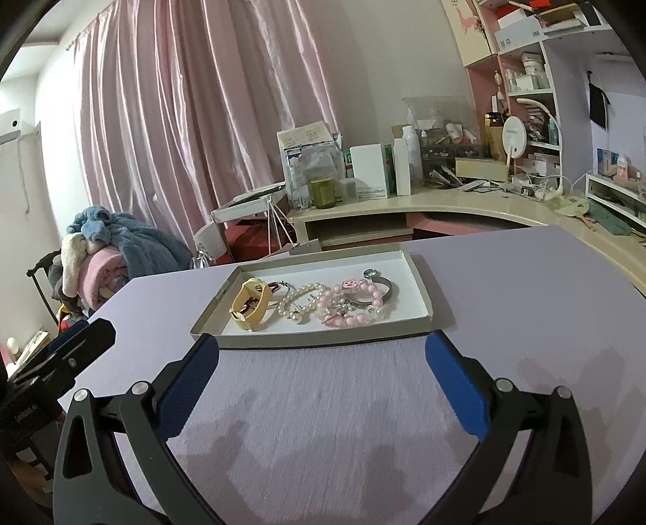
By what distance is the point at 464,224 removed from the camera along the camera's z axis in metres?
0.641

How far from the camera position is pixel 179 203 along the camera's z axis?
43.96 inches

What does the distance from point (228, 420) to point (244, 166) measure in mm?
1097

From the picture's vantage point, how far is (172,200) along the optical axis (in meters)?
1.106

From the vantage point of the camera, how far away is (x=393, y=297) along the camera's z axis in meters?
0.320

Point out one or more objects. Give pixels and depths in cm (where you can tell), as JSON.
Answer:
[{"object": "yellow watch", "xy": [250, 303]}, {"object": "pearl bracelet", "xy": [301, 301]}, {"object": "shallow cardboard tray", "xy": [424, 319], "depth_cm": 23.5}, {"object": "metal bangle", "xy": [384, 287]}, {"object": "pink bead bracelet", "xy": [355, 303]}, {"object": "lilac table", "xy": [525, 283], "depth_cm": 26.8}]

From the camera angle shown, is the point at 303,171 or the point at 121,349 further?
the point at 303,171

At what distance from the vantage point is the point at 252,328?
12.31 inches

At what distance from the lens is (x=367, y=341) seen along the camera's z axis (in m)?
0.261

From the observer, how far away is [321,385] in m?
0.221

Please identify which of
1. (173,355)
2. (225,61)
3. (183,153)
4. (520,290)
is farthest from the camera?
(183,153)

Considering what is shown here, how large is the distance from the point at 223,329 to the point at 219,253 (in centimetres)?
51.3

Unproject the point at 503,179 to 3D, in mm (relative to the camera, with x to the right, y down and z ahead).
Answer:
(691, -317, 730)

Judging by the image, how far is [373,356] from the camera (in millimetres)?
239

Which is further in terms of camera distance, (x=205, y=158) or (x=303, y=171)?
(x=205, y=158)

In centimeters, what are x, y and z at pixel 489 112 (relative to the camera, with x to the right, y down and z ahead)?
(75.9, -68.2, 78.4)

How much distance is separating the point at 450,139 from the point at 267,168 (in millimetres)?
820

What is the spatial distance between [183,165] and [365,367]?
4.036 feet
